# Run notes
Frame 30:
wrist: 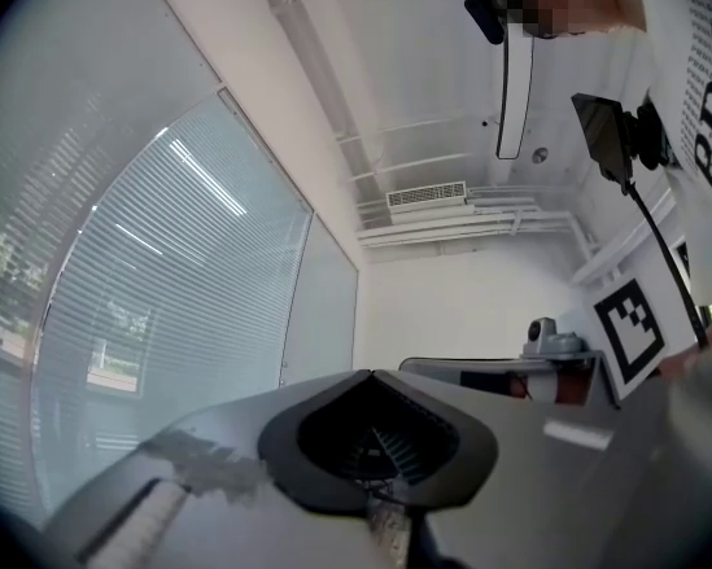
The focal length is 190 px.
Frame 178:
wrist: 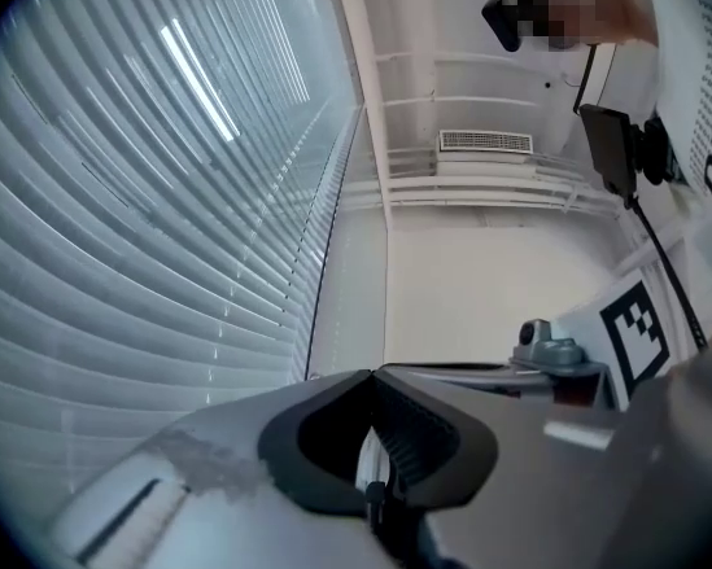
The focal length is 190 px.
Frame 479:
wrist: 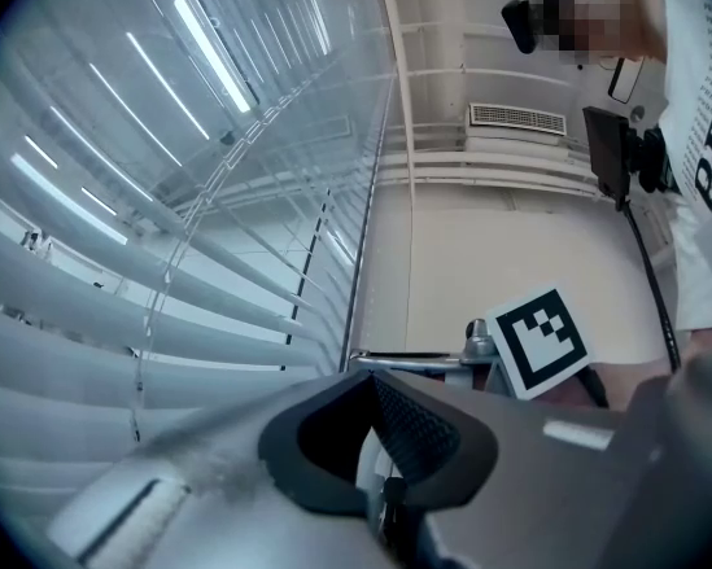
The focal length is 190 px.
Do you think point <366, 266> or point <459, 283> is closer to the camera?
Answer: When point <366, 266> and point <459, 283> are compared by distance to the camera, the closer is point <366, 266>.
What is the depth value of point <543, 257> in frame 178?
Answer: Point <543, 257> in frame 178 sits 5.2 ft from the camera.
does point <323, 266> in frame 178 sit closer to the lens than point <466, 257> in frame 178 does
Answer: yes
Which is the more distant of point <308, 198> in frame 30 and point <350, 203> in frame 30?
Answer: Comparing point <308, 198> in frame 30 with point <350, 203> in frame 30, the object at greater depth is point <350, 203> in frame 30.
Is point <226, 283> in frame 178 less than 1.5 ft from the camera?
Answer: yes
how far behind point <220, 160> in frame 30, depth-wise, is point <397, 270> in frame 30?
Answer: Along the optical axis, point <397, 270> in frame 30 is offset behind point <220, 160> in frame 30 by 6.6 ft.
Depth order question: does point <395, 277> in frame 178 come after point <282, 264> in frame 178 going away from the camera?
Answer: yes
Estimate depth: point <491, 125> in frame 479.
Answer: The depth at point <491, 125> in frame 479 is 3.6 ft.
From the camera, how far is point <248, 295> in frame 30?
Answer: The depth at point <248, 295> in frame 30 is 2.9 ft.
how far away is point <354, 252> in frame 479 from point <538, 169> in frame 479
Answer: distance from point <538, 169> in frame 479 to point <354, 252> in frame 479 is roughly 7.5 ft
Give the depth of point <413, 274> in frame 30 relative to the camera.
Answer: The camera sees point <413, 274> in frame 30 at a depth of 8.6 ft.
